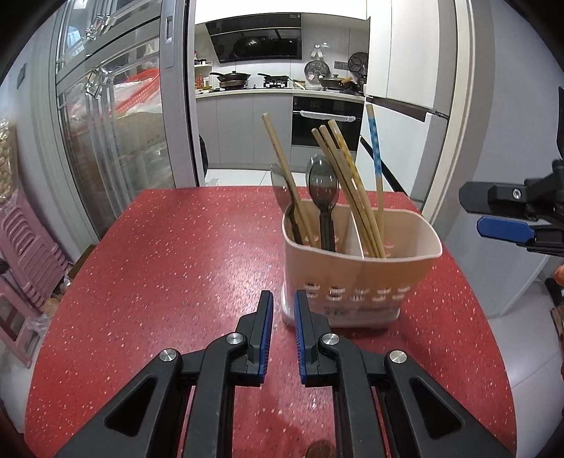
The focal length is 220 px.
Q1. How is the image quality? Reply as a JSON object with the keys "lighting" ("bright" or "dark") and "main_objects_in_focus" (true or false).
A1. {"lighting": "bright", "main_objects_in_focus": true}

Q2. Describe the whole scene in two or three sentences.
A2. A red speckled table fills the foreground, with a beige container of utensils standing on it and black gripper fingers reaching in from the bottom edge. Behind it, past a glass-paned sliding door, is a kitchen with a range hood, pans on a stove and grey cabinets. Pinkish plastic stools are stacked at the left, and part of another black mechanical device with a blue piece enters from the right.

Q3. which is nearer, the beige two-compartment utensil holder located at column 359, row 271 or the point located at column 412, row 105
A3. beige two-compartment utensil holder

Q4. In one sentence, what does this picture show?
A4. A black gripper reaches over a red speckled table that holds a beige utensil holder filled with chopsticks and spoons, with a kitchen behind it.

